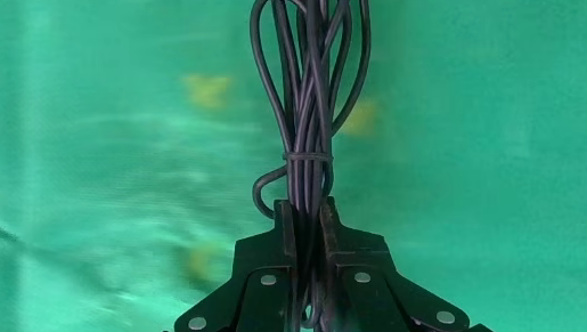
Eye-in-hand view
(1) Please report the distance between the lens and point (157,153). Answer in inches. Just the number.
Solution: 7.2
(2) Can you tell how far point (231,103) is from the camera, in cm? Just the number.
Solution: 18.5
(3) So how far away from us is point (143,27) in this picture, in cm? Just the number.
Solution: 17.4
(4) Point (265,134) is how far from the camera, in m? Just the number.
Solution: 0.189
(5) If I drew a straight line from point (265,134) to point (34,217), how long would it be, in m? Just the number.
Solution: 0.089
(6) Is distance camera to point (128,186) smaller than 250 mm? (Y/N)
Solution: Y
